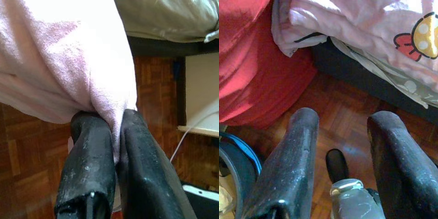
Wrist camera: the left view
Which would the camera see as farther away: the surface at [181, 24] or the pink quilt at [69, 59]?
A. the surface at [181, 24]
B. the pink quilt at [69, 59]
A. the surface at [181, 24]
Along the viewing direction, how far away is the surface at [130, 148]?
A. 29 centimetres
B. 6 centimetres
C. 14 centimetres
B. 6 centimetres
I want to know how far the surface at [85, 110] is from the camera.
A. 8 centimetres
B. 5 centimetres
C. 11 centimetres
D. 4 centimetres
A. 8 centimetres
Measured from the camera, is the surface at [74, 15] farther than the surface at [28, 139]?
A. Yes
B. No
B. No
Now find how far the surface at [99, 50] is from the surface at [94, 138]. Roughly is fine.
4 centimetres.
What's the z-distance of the surface at [99, 50] from the camera?
A. 13 centimetres
B. 8 centimetres
C. 4 centimetres
D. 24 centimetres
B. 8 centimetres
